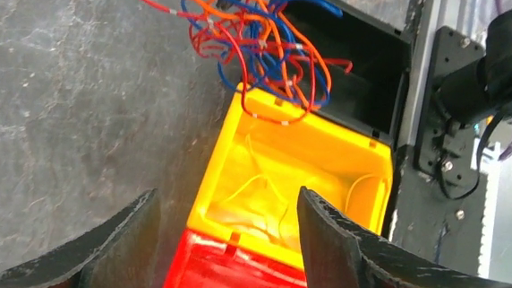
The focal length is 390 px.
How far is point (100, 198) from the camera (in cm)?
32.6
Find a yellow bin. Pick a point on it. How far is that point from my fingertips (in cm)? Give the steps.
Where the fingertips would meet: at (228, 201), depth ≈ 14.9 cm
Yellow bin: at (271, 158), depth ≈ 37.6 cm
Ahead = object depth - fingertip depth = 37.6 - 14.9 = 22.7 cm
Right of the fingertips ≈ 3.9 cm
Down from the fingertips ≈ -1.2 cm
Straight-line distance = sqrt(ahead^2 + right^2 + down^2) = sqrt(22.7^2 + 3.9^2 + (-1.2)^2) = 23.1 cm
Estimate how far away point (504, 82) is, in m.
0.35
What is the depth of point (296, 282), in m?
0.28
